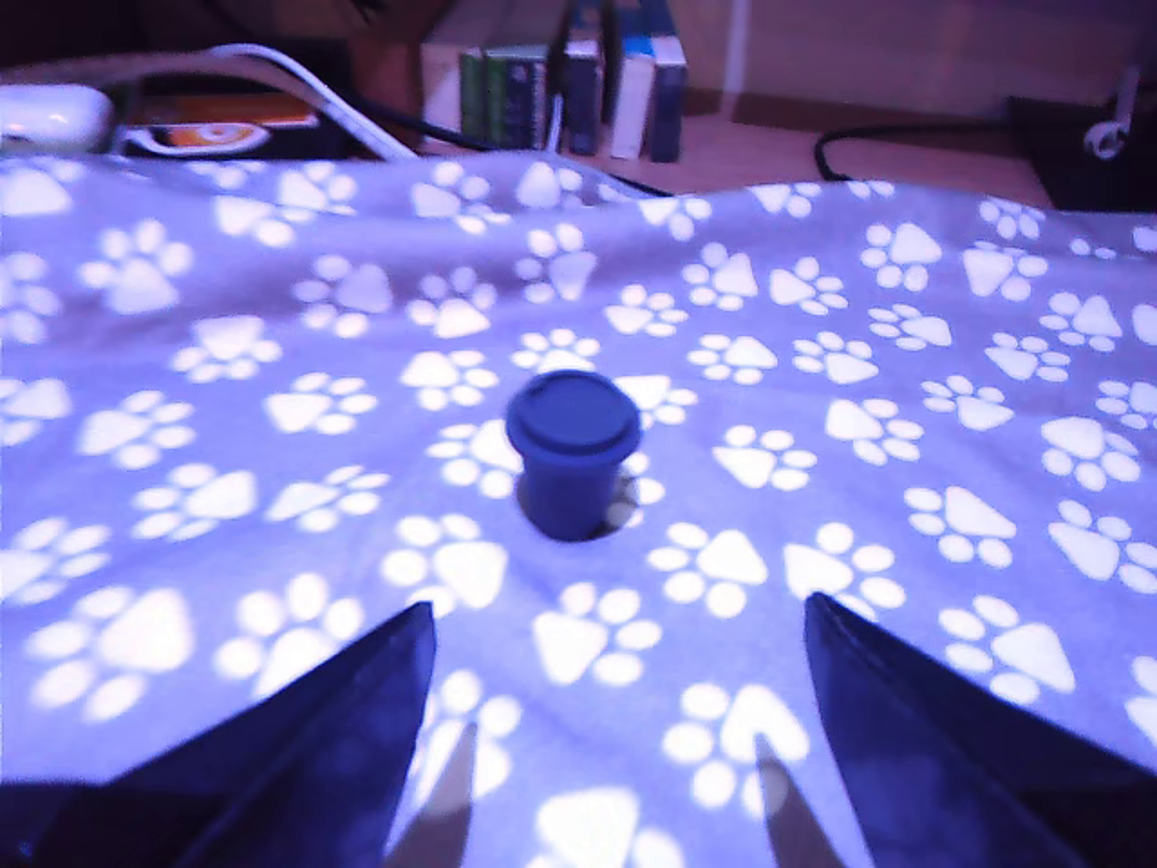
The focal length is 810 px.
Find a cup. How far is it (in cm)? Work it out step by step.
Position in the image: (572, 424)
Opposite edges: (573, 371), (573, 539)
Size in pixels = 539 − 371 = 168 px
Real size ≈ 4.7 cm
Distance from the camera = focal length × real size / size in pixels = 810 × 4.7 / 168 = 22.7 cm
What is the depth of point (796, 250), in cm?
34.9
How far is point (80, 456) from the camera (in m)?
0.243
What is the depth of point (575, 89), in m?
0.423
